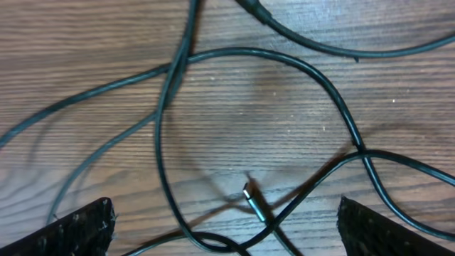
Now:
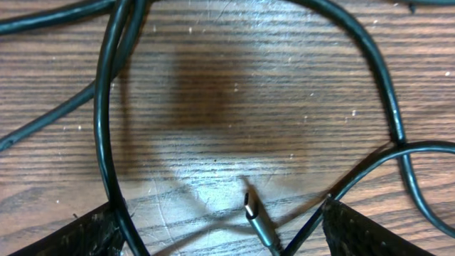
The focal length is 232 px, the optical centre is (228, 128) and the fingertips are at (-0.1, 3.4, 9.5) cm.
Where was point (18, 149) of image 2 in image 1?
[117, 147]
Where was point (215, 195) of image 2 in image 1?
[230, 182]
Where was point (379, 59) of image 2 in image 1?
[336, 92]
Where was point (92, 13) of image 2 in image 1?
[158, 73]
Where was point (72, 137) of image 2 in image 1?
[145, 141]
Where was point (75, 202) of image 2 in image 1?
[145, 181]
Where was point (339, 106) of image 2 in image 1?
[312, 123]
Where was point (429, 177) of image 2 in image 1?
[395, 179]
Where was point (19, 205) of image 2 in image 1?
[116, 180]
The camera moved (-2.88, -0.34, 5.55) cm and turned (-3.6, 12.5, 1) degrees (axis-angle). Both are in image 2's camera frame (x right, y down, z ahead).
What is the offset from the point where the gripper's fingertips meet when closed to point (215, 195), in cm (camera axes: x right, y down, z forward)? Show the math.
Same point in image 1: (230, 182)
Lens distortion: small
With the camera's turn undone = (230, 182) rotated by (3.6, -12.5, -1) degrees = (180, 168)
Parallax in x = 180 - 215 = -35 px
Pixels from centre = 180 - 228 = -48 px
Depth = (focal length × move right - pixels from centre × move ahead) / parallax = (232 × (-2.88) - (-48) × 5.55) / (-35) = (-668.16 - (-266.4)) / (-35) = -401.76 / (-35) = 11.5 cm
Right of the camera = (x - centre x) × depth / focal length = (215 - 228) × 11.5 / 232 = -0.6 cm
Down from the camera = (y - centre y) × depth / focal length = (195 - 128) × 11.5 / 232 = 3.3 cm
From the fingertips = (right, down, depth) - fingertips = (-0.6, 3.3, 11.5) - (-0.1, 3.4, 9.5) = (-0.5, -0.1, 2.0) cm
Would the fingertips close on that exact spot? no
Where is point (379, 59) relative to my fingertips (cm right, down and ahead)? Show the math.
Same point in image 1: (336, 92)
Lens distortion: small
With the camera's turn undone = (336, 92) rotated by (3.6, -12.5, -1) degrees = (279, 79)
Parallax in x = 279 - 379 = -100 px
Pixels from centre = 279 - 228 = 51 px
Depth = (focal length × move right - pixels from centre × move ahead) / parallax = (232 × (-2.88) - 51 × 5.55) / (-100) = (-668.16 - 283.05) / (-100) = -951.21 / (-100) = 9.5 cm
Right of the camera = (x - centre x) × depth / focal length = (379 - 228) × 9.5 / 232 = 6.2 cm
Down from the camera = (y - centre y) × depth / focal length = (59 - 128) × 9.5 / 232 = -2.8 cm
From the fingertips = (right, down, depth) - fingertips = (6.2, -2.8, 9.5) - (-0.1, 3.4, 9.5) = (6.3, -6.2, 0.0) cm
Would the fingertips close on that exact spot? no
